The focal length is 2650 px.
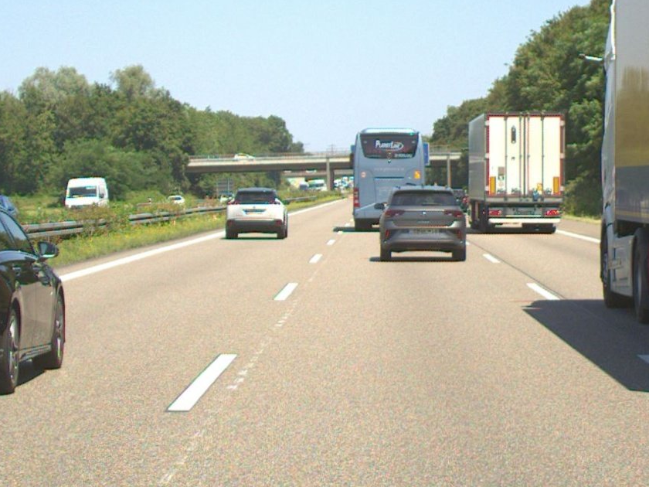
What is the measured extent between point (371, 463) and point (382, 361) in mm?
8263

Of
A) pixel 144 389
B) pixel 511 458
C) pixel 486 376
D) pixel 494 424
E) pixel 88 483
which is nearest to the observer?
pixel 88 483

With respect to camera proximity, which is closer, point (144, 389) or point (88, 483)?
point (88, 483)

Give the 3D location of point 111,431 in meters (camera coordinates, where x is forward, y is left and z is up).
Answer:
(16.57, 1.33, -1.17)

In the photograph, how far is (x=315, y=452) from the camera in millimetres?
15240

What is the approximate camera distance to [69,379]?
2053 cm

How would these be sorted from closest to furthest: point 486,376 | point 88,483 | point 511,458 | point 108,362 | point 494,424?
point 88,483, point 511,458, point 494,424, point 486,376, point 108,362

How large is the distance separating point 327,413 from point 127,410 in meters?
1.38

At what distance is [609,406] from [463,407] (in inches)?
41.1

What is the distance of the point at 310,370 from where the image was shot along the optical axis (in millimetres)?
21772

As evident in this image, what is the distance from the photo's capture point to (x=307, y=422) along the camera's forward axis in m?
17.1

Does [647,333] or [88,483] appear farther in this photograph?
[647,333]

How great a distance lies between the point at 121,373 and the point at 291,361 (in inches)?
72.9

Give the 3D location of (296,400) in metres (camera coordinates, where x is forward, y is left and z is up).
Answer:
(18.94, 0.20, -1.11)

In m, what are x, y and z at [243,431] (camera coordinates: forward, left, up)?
(16.53, 0.50, -1.17)

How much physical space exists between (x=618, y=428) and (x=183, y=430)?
2734 mm

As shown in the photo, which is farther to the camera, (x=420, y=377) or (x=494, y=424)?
(x=420, y=377)

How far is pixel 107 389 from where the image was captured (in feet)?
64.4

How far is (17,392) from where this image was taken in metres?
19.7

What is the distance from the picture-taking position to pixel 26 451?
1526 centimetres

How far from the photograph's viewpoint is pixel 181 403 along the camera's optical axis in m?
18.8

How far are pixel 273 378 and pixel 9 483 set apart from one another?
7163mm

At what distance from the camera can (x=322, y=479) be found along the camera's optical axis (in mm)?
13850
